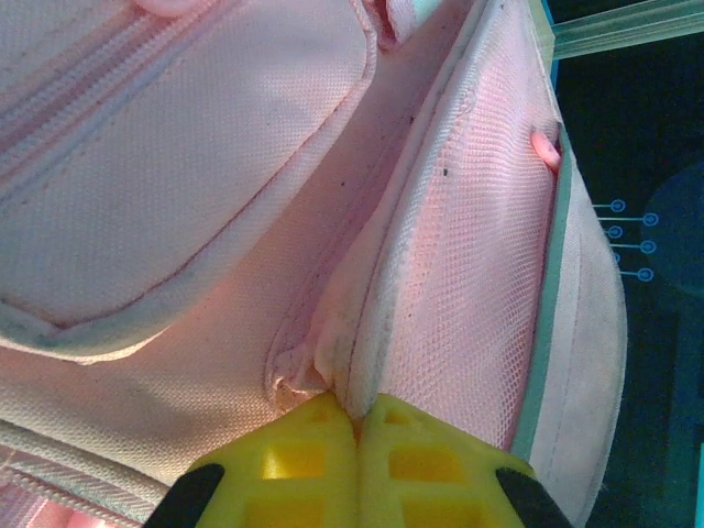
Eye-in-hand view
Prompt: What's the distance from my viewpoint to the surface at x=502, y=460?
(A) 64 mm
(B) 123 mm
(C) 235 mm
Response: A

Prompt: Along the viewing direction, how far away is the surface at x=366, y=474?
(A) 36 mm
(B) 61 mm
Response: B

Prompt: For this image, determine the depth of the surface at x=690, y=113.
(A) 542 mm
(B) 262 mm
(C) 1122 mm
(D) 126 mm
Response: A

